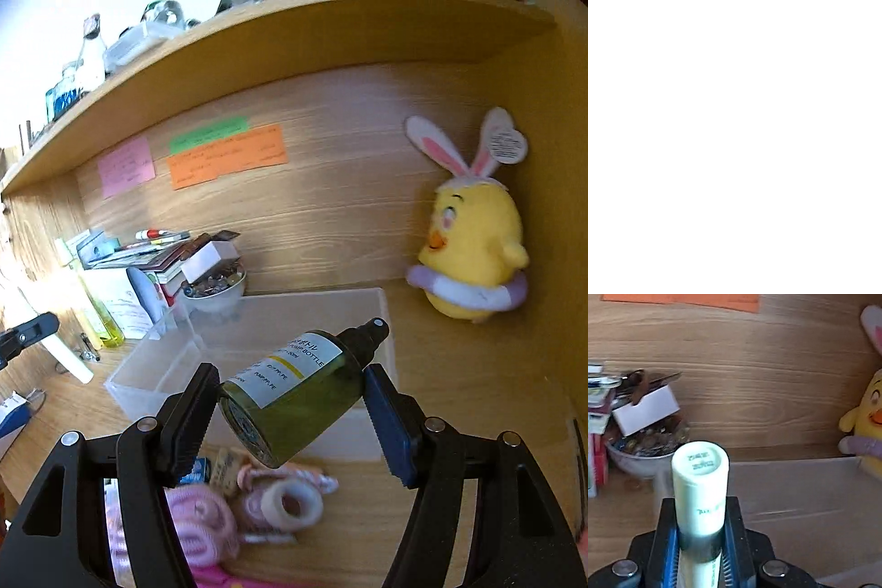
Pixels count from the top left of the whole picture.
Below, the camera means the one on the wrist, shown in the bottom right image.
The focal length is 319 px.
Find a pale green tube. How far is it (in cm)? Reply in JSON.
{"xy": [700, 487], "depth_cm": 8.6}
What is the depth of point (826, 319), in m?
0.437
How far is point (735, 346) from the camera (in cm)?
42.8
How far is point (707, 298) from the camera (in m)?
0.388
